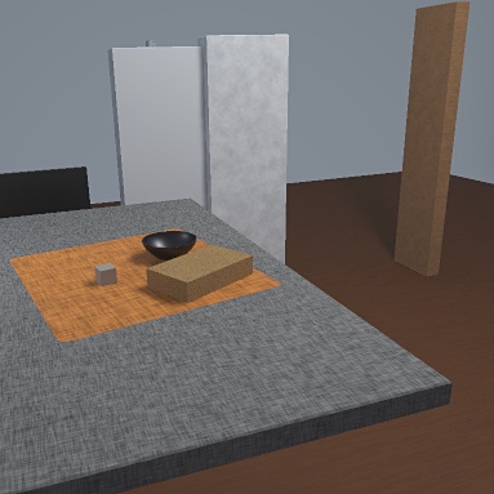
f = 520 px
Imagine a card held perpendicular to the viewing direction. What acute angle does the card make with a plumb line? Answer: 19 degrees
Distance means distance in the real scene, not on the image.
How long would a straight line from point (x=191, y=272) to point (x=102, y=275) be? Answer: 0.145m
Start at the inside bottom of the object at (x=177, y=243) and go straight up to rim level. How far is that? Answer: 0.026m
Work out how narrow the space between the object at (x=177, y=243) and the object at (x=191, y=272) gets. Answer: 0.034m
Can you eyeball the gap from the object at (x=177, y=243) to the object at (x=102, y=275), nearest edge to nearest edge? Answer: 0.085m
